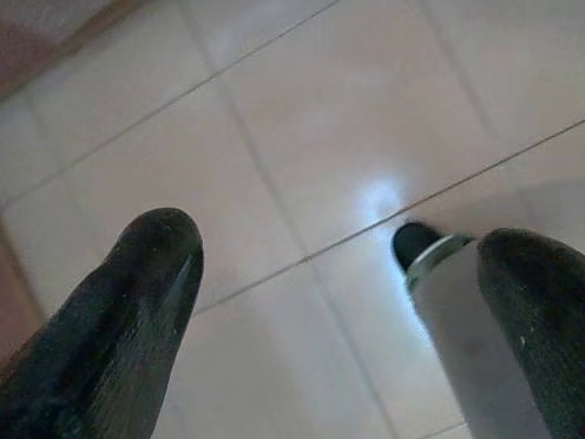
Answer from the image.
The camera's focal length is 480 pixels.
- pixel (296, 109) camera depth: 0.664 meters
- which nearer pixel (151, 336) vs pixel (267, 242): Pixel (151, 336)
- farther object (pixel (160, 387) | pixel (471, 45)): Pixel (471, 45)
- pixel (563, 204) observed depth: 0.574 meters
